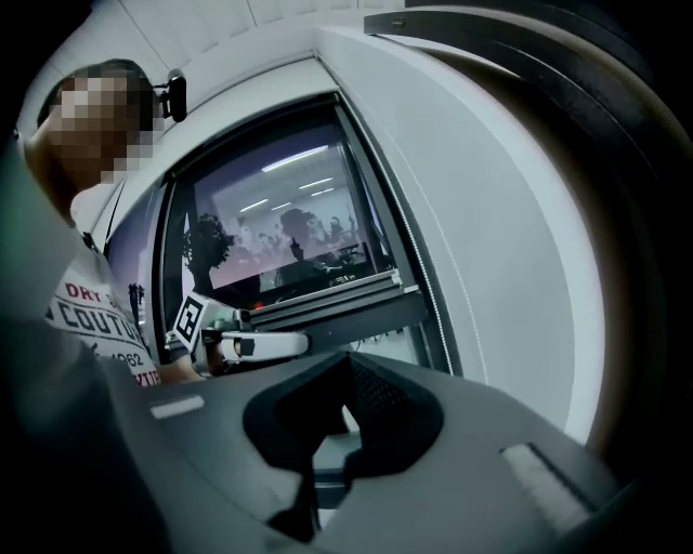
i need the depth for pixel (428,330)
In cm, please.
roughly 38 centimetres
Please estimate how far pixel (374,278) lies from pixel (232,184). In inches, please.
roughly 24 inches
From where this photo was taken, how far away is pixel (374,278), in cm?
roughly 37 centimetres
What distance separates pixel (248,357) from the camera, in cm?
roughly 15 centimetres
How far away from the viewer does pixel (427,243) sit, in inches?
roughly 13 inches
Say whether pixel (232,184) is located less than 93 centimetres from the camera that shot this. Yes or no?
yes
